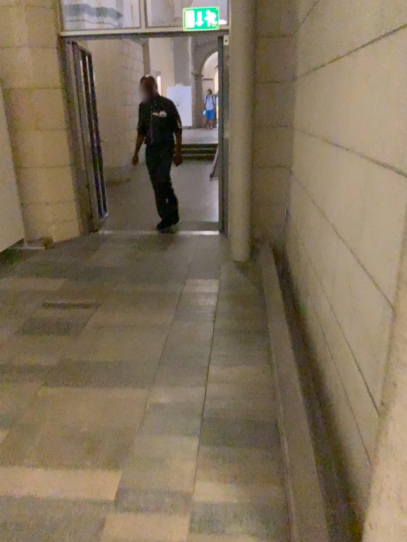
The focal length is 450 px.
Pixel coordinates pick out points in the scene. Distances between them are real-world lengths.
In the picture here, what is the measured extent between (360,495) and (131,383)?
4.18ft

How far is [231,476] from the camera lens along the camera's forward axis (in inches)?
73.5

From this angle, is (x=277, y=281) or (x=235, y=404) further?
(x=277, y=281)

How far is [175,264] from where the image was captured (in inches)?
173

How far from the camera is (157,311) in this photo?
11.3 ft

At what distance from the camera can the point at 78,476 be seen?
188 centimetres

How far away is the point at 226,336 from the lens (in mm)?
3021

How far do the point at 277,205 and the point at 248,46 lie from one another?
60.5 inches

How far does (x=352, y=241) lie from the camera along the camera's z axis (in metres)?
1.88

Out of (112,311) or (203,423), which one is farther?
(112,311)

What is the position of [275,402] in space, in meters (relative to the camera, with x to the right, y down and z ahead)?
(0.37, 0.70, 2.32)

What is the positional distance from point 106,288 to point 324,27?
2523 mm

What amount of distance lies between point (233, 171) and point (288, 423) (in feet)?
8.52

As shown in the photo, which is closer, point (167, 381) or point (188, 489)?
point (188, 489)

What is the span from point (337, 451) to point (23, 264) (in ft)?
11.3

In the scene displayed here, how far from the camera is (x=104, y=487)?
1823 millimetres

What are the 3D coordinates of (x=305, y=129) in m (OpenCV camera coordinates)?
(0.72, -0.95, 3.18)

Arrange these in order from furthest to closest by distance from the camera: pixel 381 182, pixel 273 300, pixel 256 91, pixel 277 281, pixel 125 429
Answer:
pixel 256 91, pixel 277 281, pixel 273 300, pixel 125 429, pixel 381 182

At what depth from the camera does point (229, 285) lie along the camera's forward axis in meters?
3.86

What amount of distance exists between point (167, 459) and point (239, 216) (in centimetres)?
272

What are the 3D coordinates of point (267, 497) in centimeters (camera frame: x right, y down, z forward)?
(25, 90, 176)

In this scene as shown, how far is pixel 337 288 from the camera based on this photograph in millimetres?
2160

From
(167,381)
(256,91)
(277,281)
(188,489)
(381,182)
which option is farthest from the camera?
(256,91)
